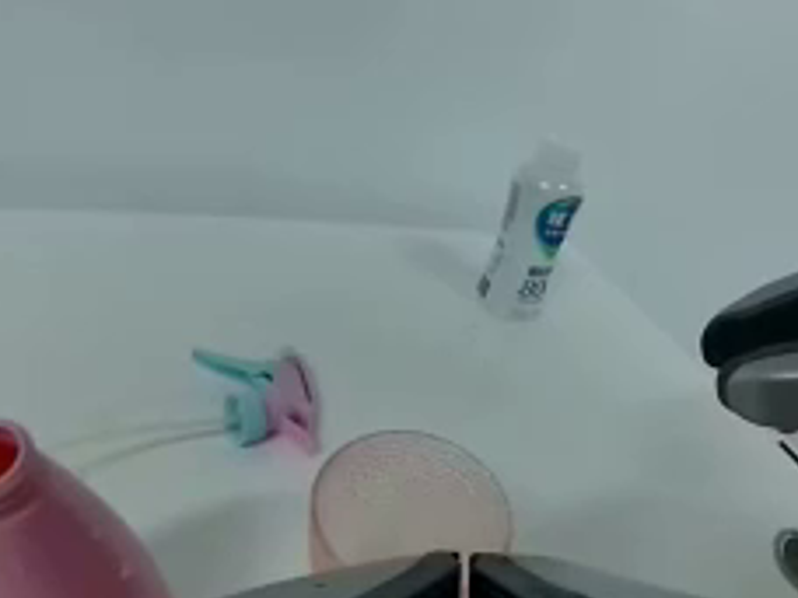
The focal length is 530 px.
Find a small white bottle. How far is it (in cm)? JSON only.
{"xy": [544, 190], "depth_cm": 46.3}
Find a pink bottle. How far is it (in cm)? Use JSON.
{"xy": [36, 564], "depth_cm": 11.0}
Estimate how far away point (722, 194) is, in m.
0.873
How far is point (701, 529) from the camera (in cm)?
35.0
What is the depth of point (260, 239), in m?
0.529
